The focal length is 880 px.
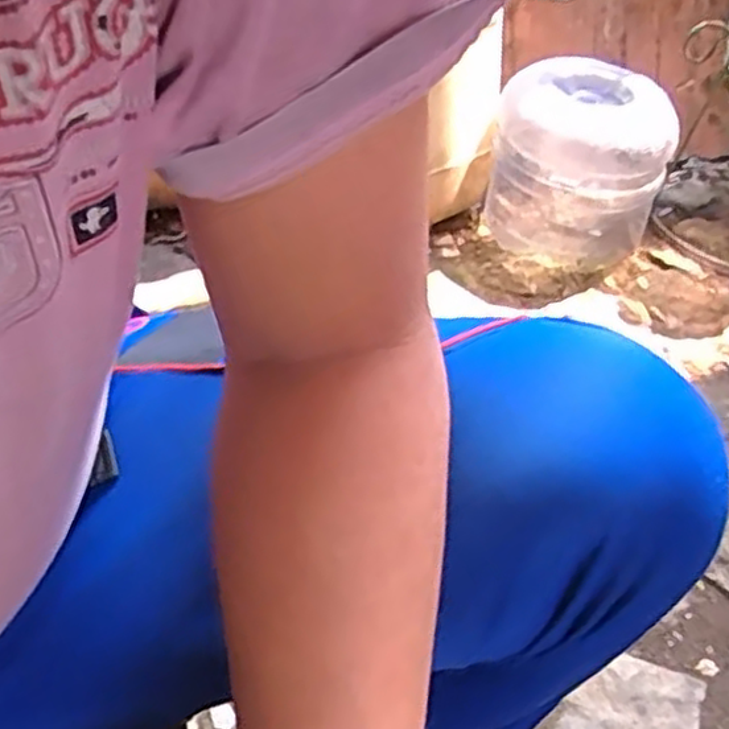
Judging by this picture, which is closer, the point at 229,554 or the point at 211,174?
the point at 211,174

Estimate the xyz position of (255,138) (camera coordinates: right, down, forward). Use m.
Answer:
(-0.030, -0.064, 0.250)

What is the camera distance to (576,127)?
3.860 ft

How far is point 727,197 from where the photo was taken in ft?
5.002

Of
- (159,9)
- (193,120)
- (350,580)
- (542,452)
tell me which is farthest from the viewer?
(542,452)

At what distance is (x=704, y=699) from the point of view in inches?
32.96

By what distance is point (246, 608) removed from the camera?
1.087ft

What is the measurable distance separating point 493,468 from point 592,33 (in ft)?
4.028

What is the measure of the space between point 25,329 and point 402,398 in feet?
0.426

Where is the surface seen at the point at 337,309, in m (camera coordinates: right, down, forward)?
(-0.009, -0.018, 0.295)

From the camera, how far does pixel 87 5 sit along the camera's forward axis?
0.194m

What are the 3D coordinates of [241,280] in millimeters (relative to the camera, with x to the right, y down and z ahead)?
(-43, -29, 311)

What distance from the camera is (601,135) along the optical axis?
1179 mm

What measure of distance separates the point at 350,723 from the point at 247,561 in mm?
67

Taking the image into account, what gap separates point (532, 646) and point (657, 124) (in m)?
0.984

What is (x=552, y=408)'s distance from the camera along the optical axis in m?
0.384

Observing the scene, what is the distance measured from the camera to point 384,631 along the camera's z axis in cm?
31.8

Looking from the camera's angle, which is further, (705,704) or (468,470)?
(705,704)

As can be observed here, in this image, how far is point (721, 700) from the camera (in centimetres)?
83.8

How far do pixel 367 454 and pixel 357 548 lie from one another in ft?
0.106

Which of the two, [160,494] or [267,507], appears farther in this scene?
[160,494]

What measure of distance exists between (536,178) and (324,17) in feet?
3.581

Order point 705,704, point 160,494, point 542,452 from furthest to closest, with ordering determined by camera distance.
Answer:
1. point 705,704
2. point 160,494
3. point 542,452
